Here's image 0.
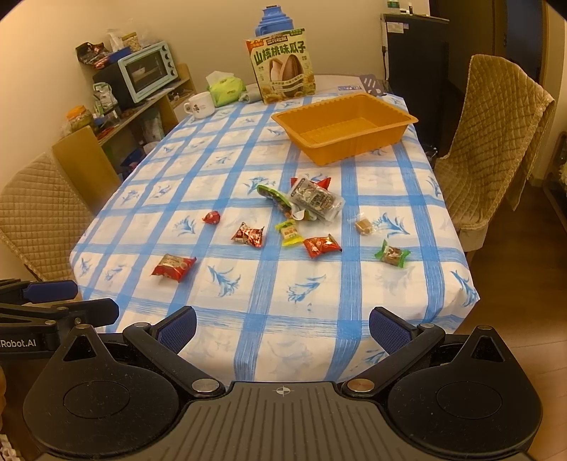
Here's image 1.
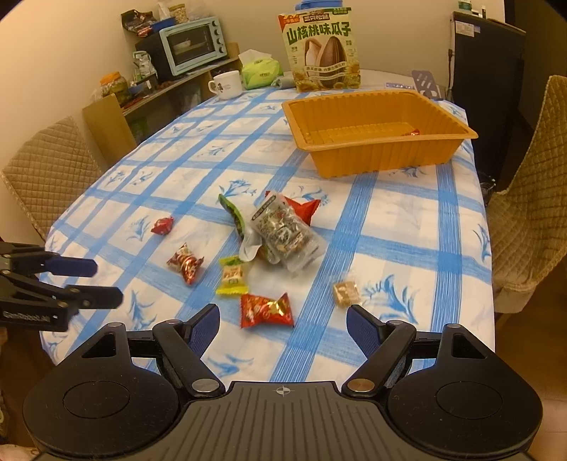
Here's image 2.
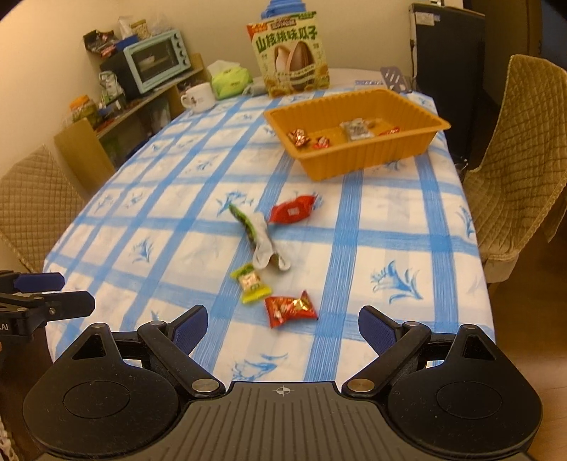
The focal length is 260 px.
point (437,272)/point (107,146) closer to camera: point (437,272)
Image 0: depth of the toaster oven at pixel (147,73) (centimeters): 120.3
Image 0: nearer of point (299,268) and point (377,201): point (299,268)
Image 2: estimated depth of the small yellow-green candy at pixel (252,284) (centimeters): 28.5
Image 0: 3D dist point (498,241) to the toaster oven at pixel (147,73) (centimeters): 227.4
